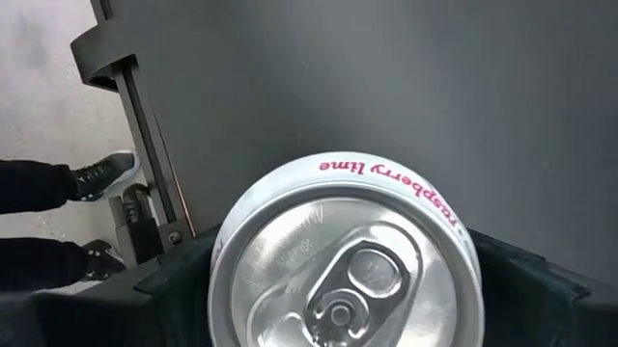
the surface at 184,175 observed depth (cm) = 19.8
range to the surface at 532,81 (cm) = 17.1
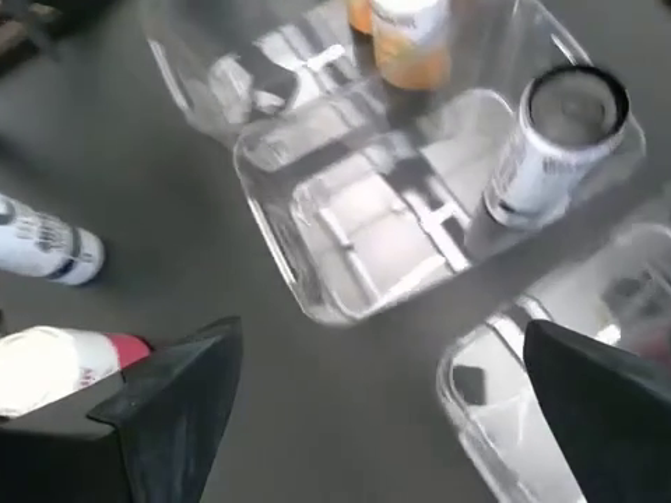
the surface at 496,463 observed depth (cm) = 35.5
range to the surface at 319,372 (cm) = 39.7
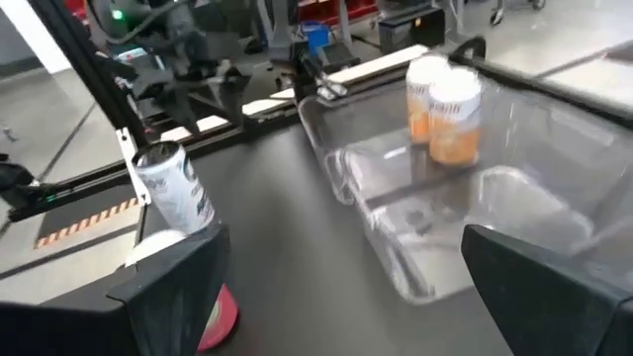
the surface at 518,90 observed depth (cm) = 60.8
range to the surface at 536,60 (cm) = 249.4
